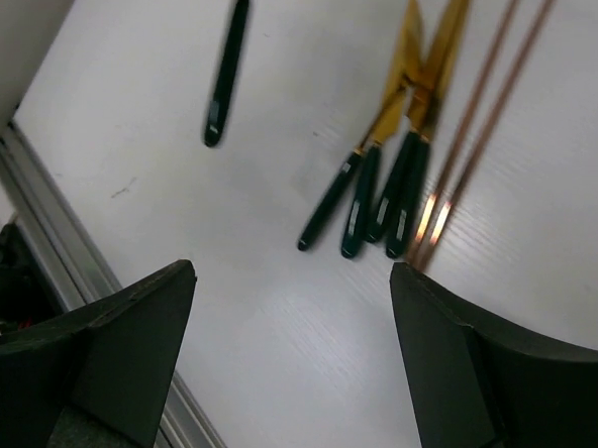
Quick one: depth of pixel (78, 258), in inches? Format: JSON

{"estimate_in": 17.6}

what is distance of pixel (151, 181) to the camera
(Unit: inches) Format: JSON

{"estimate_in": 15.8}

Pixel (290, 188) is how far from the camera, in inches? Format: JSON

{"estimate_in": 12.6}

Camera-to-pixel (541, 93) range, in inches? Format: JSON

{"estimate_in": 9.4}

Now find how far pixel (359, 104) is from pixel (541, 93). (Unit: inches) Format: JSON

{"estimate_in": 4.7}

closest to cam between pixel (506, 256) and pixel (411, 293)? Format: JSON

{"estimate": "pixel (411, 293)"}

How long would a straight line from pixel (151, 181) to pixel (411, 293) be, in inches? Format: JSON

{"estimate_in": 13.5}

